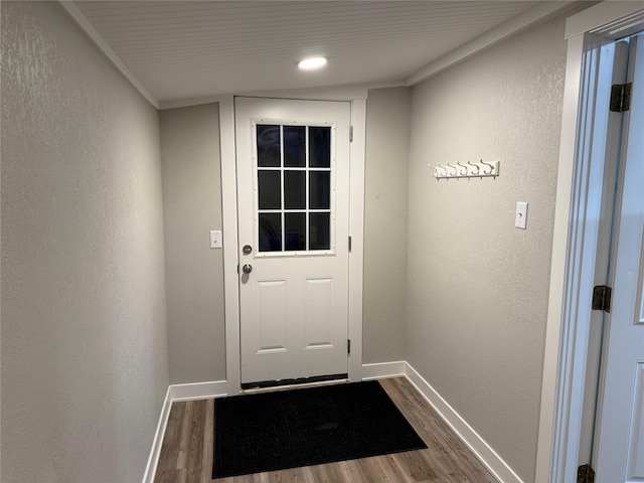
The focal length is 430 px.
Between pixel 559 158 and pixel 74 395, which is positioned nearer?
pixel 74 395

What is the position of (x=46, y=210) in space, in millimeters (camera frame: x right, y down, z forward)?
(-648, -72, 1005)

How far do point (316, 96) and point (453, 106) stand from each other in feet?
2.92

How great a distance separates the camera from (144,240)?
216 cm

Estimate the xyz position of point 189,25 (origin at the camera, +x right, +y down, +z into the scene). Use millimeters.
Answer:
(-421, -687, 1358)

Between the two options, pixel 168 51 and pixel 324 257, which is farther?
pixel 324 257

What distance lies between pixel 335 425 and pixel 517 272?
1.44 meters

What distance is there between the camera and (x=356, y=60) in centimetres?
216

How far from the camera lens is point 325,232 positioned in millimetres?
3014

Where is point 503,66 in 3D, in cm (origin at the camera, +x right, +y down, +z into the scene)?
(86, -83, 203)

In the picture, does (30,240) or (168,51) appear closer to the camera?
(30,240)

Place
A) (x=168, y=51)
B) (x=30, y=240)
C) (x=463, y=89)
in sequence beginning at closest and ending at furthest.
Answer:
(x=30, y=240) < (x=168, y=51) < (x=463, y=89)

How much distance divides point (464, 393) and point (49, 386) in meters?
2.16

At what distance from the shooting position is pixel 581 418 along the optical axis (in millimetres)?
1790

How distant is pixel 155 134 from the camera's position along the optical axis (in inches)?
99.7

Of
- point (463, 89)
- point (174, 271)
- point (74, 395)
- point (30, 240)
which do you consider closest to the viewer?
point (30, 240)

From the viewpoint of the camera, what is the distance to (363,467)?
89.2 inches

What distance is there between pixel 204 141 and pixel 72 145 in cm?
157

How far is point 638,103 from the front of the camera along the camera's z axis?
158 cm

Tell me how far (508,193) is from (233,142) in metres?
1.68

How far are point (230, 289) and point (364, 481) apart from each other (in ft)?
4.66

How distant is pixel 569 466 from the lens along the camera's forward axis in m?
1.80

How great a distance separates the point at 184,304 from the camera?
112 inches
